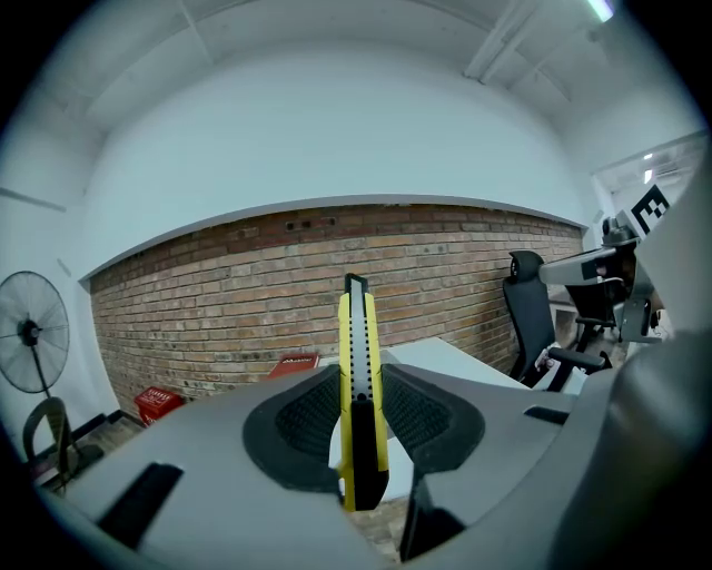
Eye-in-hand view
(1) Find the distance between the upright yellow utility knife at column 358, row 380 and the camera. Write numbers in words.
Solution: four inches
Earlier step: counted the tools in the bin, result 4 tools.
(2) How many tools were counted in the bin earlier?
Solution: 4 tools
(3) please estimate depth for the spot at column 471, row 153
Write numbers in words.
Solution: twenty-five inches
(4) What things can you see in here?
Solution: Yellow tool, gripper, fan, office chair, brick wall, red box, white table
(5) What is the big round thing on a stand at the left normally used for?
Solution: It is a fan, used to move air and keep people cool.
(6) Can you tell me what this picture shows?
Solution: A gripper holds a yellow and black tool upright in a room with a brick and white wall, with a fan on the left and a black office chair on the right.
